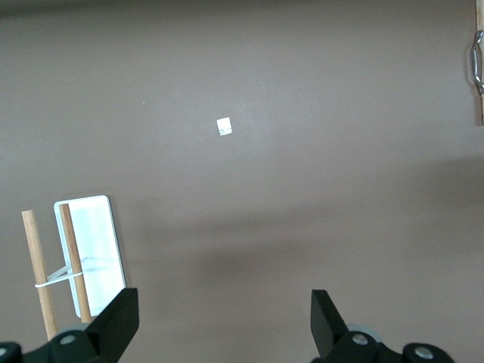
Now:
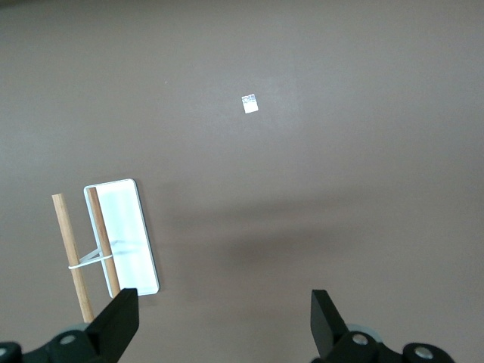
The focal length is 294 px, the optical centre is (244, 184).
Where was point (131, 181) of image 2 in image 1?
[104, 197]
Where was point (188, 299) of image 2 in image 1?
[159, 316]
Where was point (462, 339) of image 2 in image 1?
hidden
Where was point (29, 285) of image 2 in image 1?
out of view
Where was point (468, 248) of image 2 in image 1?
[421, 264]
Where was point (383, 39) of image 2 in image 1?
[346, 74]
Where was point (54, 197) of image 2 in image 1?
[23, 213]
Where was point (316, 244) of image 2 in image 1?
[285, 261]
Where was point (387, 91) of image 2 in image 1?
[350, 119]
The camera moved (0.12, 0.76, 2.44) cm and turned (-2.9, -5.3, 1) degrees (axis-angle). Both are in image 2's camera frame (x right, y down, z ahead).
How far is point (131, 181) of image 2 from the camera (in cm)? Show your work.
Match in image 1: (104, 197)
Lens distortion: small
With the camera's turn undone = (104, 197) rotated by (2.9, 5.3, -1) degrees = (136, 184)
Shift in x = 136 - 131 = 5 px, too small to triangulate
Depth by eye ≈ 56.5 cm
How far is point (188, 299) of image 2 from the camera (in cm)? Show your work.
Match in image 1: (159, 316)
Lens distortion: small
With the camera's turn undone = (159, 316) rotated by (2.9, 5.3, -1) degrees = (191, 297)
Shift in x = 191 - 188 = 3 px, too small to triangulate
Depth by eye ≈ 59.7 cm
